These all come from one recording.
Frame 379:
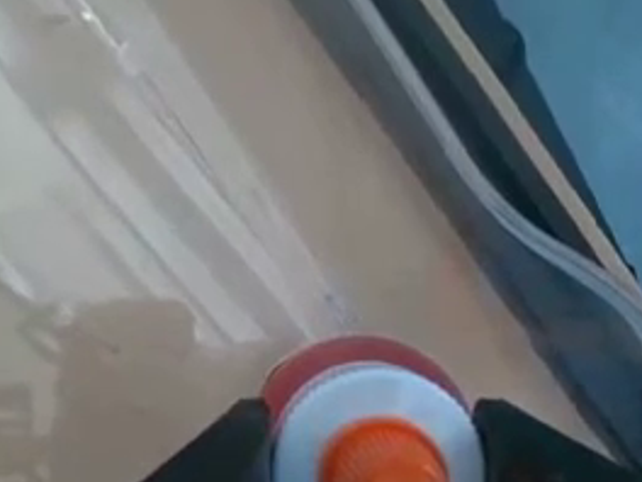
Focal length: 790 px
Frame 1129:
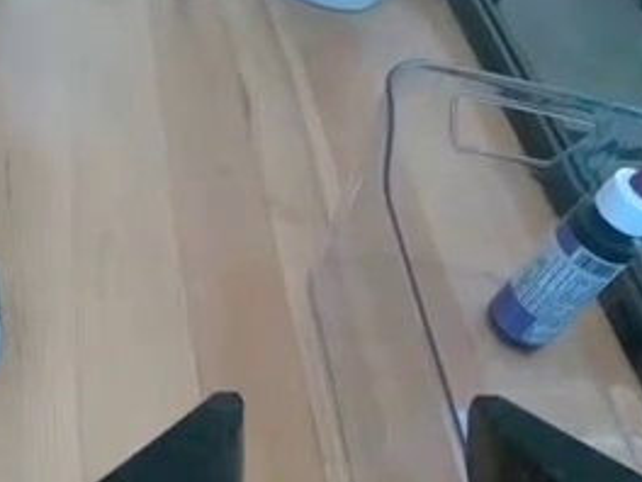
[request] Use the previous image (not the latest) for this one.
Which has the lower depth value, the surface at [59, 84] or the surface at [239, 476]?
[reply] the surface at [239, 476]
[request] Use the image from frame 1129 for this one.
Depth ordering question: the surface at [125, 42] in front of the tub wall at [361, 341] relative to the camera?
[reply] no
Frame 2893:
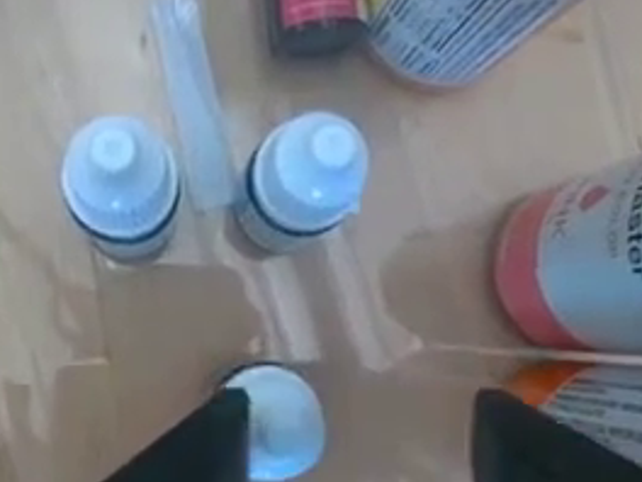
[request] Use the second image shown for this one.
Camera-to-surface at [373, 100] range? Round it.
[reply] about 0.50 metres
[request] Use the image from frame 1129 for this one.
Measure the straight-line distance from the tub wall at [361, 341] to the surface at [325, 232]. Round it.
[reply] about 0.07 metres
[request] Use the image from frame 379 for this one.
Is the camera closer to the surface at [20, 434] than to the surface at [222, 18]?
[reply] yes
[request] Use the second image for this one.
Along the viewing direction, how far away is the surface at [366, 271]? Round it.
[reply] about 0.40 metres
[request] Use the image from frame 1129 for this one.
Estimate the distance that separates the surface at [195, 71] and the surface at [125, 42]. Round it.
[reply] about 0.04 metres
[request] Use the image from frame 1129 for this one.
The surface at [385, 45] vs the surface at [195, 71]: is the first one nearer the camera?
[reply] no
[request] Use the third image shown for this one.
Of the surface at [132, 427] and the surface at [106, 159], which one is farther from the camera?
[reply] the surface at [132, 427]
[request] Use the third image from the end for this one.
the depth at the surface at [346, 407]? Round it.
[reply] about 0.10 metres
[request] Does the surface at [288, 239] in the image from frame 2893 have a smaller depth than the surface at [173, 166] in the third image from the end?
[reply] yes
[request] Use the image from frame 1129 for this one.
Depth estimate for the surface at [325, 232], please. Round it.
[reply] about 0.40 metres
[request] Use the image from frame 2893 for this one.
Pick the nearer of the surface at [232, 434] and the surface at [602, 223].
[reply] the surface at [232, 434]
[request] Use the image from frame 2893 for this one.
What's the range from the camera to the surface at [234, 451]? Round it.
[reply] about 0.09 metres
